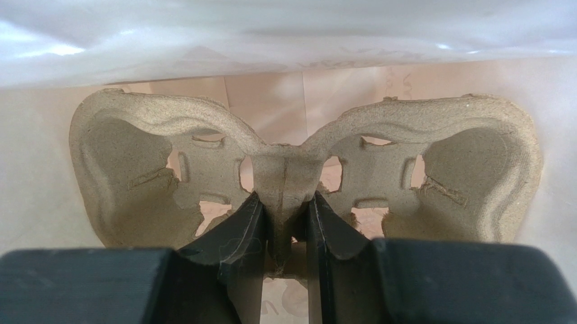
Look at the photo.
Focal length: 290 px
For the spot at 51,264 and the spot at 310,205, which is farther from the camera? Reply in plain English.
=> The spot at 310,205, I'd say.
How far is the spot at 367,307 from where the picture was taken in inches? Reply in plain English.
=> Depth: 1.6 inches.
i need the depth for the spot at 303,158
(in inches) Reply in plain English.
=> It's about 4.3 inches away.
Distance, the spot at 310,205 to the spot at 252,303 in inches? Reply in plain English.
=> The distance is about 1.6 inches.
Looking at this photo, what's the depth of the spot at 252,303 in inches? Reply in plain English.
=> Looks like 3.5 inches.
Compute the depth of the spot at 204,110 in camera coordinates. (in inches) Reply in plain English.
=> Close to 4.4 inches.
